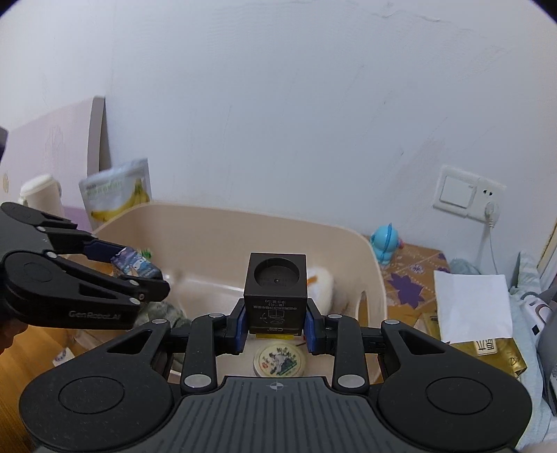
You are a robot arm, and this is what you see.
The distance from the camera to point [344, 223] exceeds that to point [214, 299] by 18.5cm.
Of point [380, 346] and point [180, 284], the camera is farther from point [180, 284].
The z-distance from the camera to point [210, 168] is 53.0cm.
